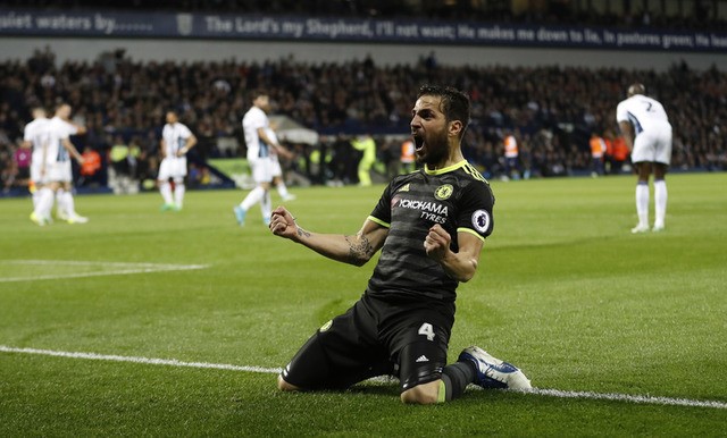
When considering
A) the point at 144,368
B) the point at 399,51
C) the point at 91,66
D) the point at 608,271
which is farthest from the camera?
the point at 399,51

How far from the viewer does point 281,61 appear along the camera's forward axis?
5578 centimetres

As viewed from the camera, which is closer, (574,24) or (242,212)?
(242,212)

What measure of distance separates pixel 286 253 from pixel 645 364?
960 cm

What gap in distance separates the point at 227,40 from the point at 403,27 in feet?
28.7

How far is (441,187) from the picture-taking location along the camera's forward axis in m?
6.57

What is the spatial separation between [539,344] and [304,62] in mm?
49706

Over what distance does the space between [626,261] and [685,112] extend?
52201 millimetres

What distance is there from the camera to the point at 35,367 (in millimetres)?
7871

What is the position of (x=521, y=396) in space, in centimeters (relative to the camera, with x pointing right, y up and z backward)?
(80, -90, -632)

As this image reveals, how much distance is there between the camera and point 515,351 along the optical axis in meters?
7.93

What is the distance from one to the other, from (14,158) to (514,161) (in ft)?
66.4

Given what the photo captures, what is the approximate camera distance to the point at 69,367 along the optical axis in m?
7.84

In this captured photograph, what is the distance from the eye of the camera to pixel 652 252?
14766mm

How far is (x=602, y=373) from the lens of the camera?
273 inches

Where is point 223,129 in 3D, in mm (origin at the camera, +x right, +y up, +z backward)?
(-5411, 3440, -48094)

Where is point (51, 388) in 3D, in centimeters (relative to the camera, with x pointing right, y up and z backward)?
(-175, -95, -700)

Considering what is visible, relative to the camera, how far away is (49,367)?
7.85 metres

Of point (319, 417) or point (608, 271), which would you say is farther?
point (608, 271)

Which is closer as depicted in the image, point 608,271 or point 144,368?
point 144,368

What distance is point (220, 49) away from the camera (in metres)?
55.4

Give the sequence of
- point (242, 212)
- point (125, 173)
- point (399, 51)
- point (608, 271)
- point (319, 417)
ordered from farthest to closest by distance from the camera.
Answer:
1. point (399, 51)
2. point (125, 173)
3. point (242, 212)
4. point (608, 271)
5. point (319, 417)

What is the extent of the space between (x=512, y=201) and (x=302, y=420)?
23716 millimetres
